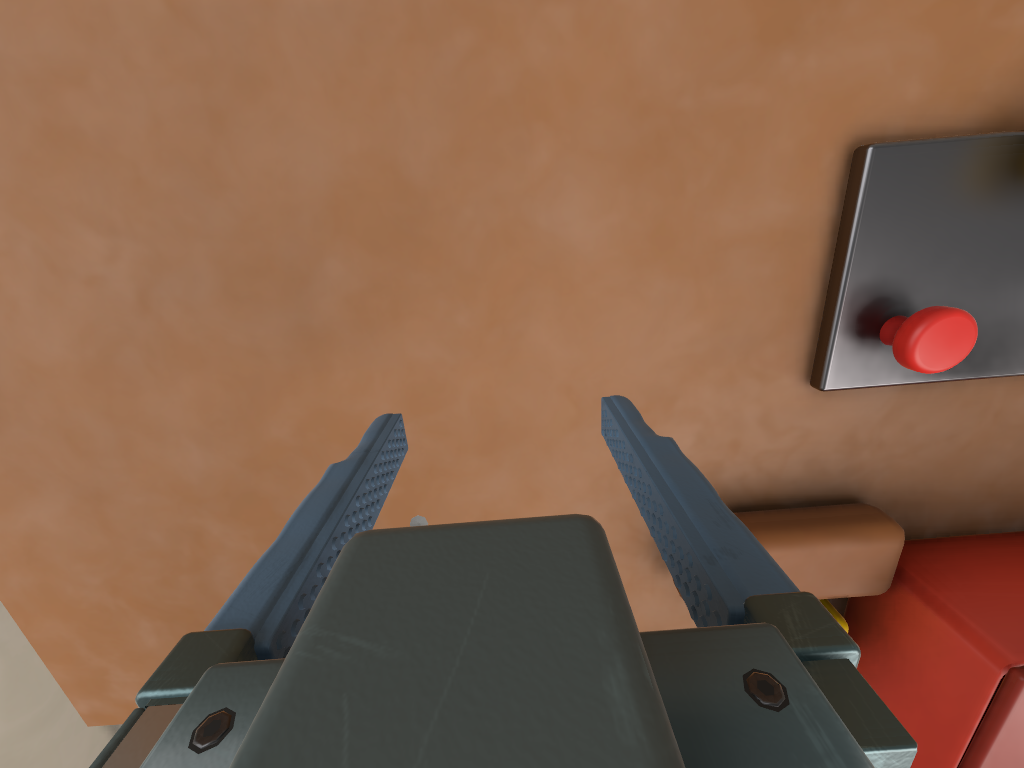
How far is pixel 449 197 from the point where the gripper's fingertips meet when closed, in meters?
0.124

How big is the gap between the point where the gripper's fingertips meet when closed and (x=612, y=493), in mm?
142

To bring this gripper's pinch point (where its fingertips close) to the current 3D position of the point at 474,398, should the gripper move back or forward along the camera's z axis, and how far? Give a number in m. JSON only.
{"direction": "forward", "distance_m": 0.081}

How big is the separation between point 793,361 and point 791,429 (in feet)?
0.154

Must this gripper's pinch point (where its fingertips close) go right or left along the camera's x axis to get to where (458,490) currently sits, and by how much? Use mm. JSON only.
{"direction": "left", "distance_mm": 32}

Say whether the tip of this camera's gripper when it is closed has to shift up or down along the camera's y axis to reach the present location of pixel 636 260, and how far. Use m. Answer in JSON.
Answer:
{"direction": "up", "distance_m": 0.084}

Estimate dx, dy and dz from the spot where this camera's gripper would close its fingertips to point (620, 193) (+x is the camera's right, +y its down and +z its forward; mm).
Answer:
(60, -115, 43)

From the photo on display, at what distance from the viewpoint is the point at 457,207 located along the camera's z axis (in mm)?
211

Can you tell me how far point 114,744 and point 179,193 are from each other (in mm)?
240

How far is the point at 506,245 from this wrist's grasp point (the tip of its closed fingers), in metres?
0.104

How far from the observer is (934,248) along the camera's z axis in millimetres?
211

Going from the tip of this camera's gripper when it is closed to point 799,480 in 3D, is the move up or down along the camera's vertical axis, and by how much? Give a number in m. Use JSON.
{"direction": "down", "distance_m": 0.049}

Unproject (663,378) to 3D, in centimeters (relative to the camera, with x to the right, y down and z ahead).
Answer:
(9.2, -0.3, 24.7)

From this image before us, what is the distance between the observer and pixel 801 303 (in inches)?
9.14

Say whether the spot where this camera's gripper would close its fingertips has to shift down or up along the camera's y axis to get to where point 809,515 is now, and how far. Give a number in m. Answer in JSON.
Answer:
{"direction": "down", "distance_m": 0.070}

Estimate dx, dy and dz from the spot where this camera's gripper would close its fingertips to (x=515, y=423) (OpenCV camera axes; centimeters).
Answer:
(0.6, 0.9, 8.7)

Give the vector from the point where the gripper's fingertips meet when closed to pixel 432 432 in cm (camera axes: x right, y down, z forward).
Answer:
(-4.7, 1.5, 8.9)

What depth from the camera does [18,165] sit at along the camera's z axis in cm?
20.1

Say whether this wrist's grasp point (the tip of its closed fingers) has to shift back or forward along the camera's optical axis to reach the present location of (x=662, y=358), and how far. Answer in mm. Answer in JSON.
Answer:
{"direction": "forward", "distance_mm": 74}

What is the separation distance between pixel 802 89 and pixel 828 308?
11.2 centimetres
